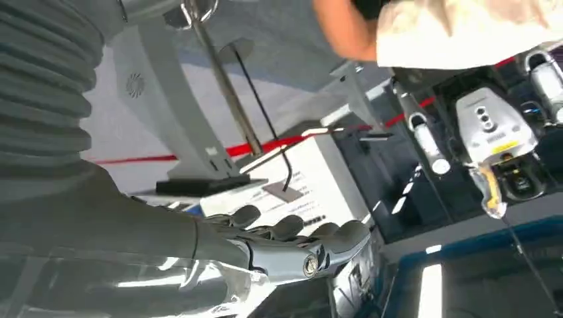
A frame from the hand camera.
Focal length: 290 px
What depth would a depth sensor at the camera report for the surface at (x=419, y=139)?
~1.69 m
